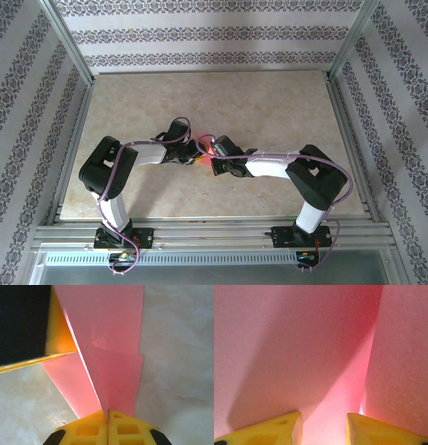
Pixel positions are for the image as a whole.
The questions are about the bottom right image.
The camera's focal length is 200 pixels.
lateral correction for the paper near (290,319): left
